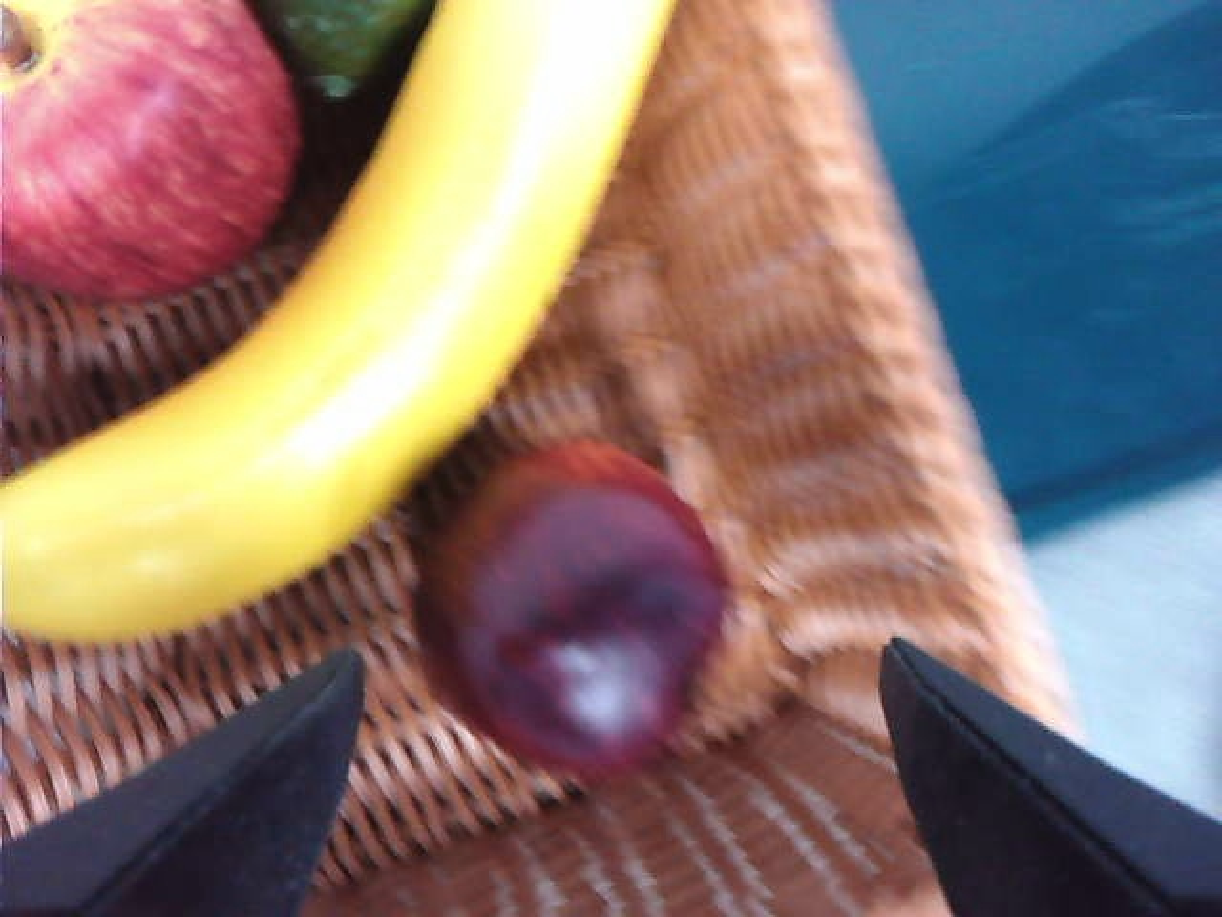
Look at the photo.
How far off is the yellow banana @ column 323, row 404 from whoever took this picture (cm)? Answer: Along the camera's viewing axis, the yellow banana @ column 323, row 404 is 15.8 cm out.
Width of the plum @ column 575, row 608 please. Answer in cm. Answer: The real-world width of the plum @ column 575, row 608 is close to 5.4 cm.
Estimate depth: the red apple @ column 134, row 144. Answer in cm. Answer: The estimated depth of the red apple @ column 134, row 144 from the camera is 14.0 cm.
